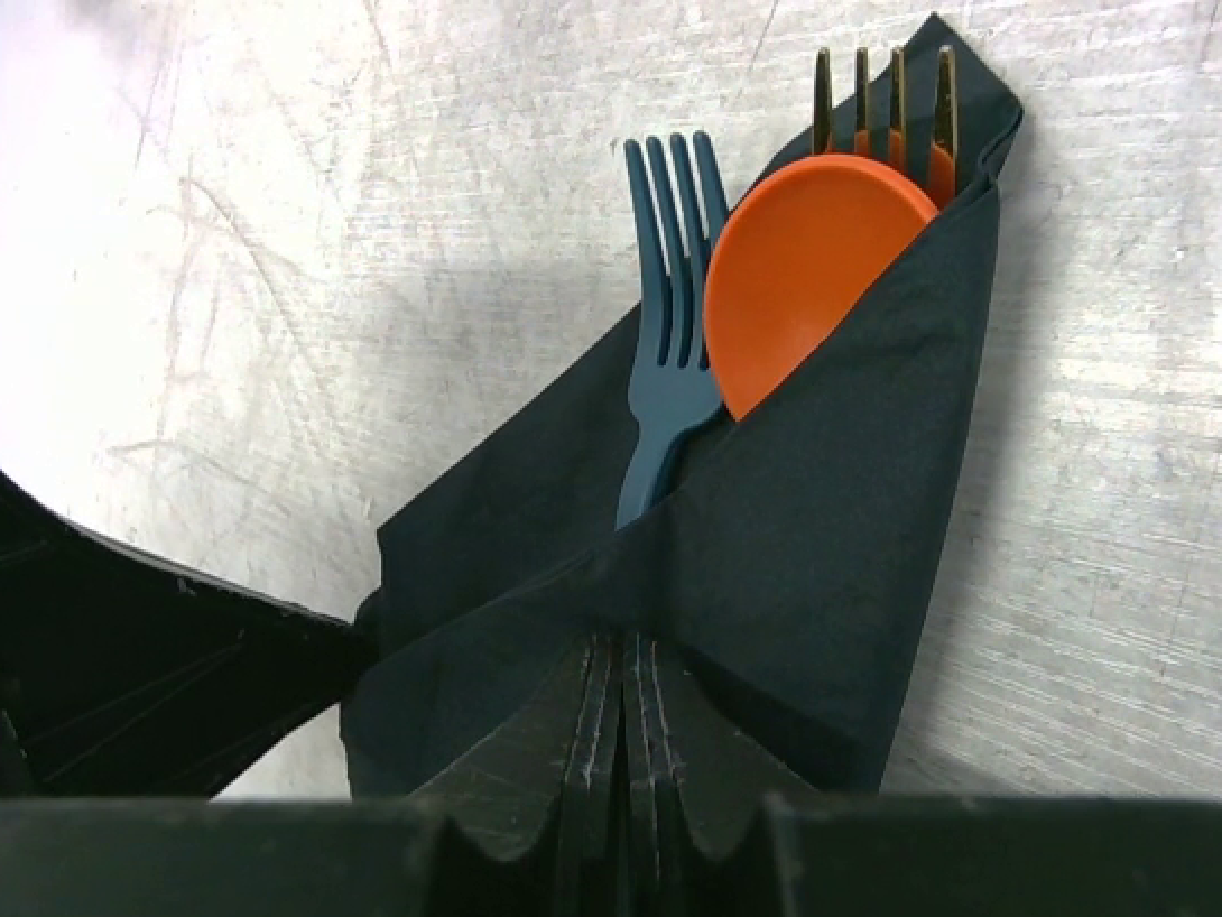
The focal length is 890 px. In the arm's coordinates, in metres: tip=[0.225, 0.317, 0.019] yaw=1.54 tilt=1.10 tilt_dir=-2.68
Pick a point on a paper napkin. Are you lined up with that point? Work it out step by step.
Paper napkin: pixel (855, 516)
Where the gripper would land if it went straight down: (663, 641)
Gap right in the image ≈ 0.042 m
Gap up in the image ≈ 0.020 m
Image right, in the arm's axes = (cos(yaw), sin(yaw)) = (cos(1.54), sin(1.54)) = (0.031, 1.000)
Image up, in the arm's axes = (-sin(yaw), cos(yaw)) = (-1.000, 0.031)
Move = gap right * image right + gap up * image up = 0.042 * (0.031, 1.000) + 0.020 * (-1.000, 0.031) = (-0.019, 0.043) m
New position = tip + move = (0.225, 0.317) + (-0.019, 0.043) = (0.206, 0.360) m
Distance to move = sqrt((-0.019)^2 + 0.043^2) = 0.047 m
Lined up (within 0.02 m)? 0.047 >= 0.02, so no
